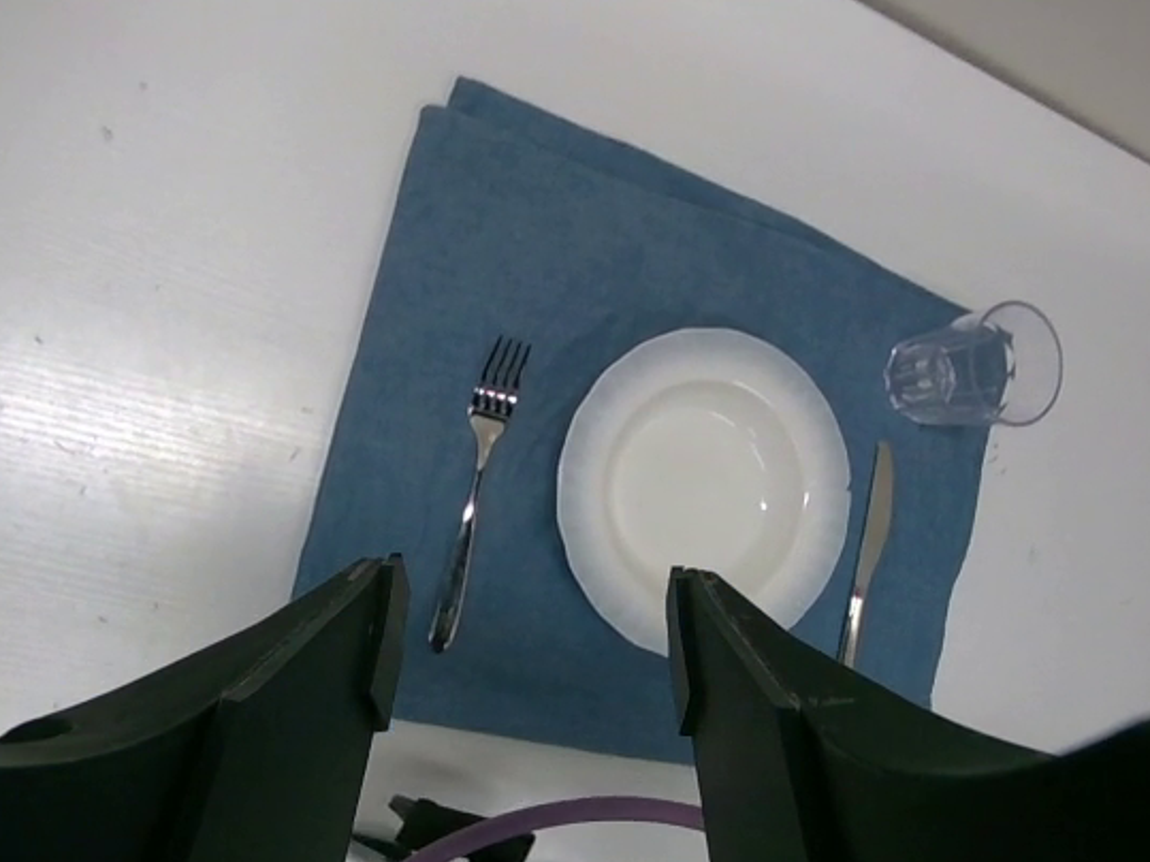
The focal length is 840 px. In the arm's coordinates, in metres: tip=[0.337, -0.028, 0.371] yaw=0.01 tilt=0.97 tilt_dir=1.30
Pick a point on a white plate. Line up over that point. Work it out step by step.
White plate: pixel (705, 459)
Spot straight below the gripper: (327, 536)
Error right in the image: about 0.241 m
Error up in the image: about 0.050 m
Image right, in the arm's axes = (cos(yaw), sin(yaw)) = (cos(0.01), sin(0.01)) = (1.000, 0.010)
Image up, in the arm's axes = (-sin(yaw), cos(yaw)) = (-0.010, 1.000)
Move = error right * image right + error up * image up = 0.241 * (1.000, 0.010) + 0.050 * (-0.010, 1.000) = (0.240, 0.052) m
Goal = tip + move = (0.337, -0.028) + (0.240, 0.052) = (0.577, 0.024) m
Length of the move = sqrt(0.240^2 + 0.052^2) = 0.246 m
Lined up to begin with (within 0.02 m)? 0.246 >= 0.02, so no
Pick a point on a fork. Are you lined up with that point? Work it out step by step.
Fork: pixel (491, 406)
Spot straight below the gripper: (327, 536)
Error right in the image: about 0.096 m
Error up in the image: about 0.078 m
Image right, in the arm's axes = (cos(yaw), sin(yaw)) = (cos(0.01), sin(0.01)) = (1.000, 0.010)
Image up, in the arm's axes = (-sin(yaw), cos(yaw)) = (-0.010, 1.000)
Move = error right * image right + error up * image up = 0.096 * (1.000, 0.010) + 0.078 * (-0.010, 1.000) = (0.095, 0.079) m
Goal = tip + move = (0.337, -0.028) + (0.095, 0.079) = (0.432, 0.051) m
Length of the move = sqrt(0.095^2 + 0.079^2) = 0.124 m
Lined up (within 0.02 m)? 0.124 >= 0.02, so no
